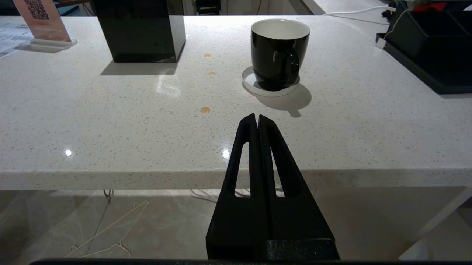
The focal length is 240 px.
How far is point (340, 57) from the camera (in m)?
0.51
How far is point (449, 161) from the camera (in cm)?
29.8
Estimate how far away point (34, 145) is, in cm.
32.3
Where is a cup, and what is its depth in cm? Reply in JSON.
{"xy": [280, 52], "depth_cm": 34.6}
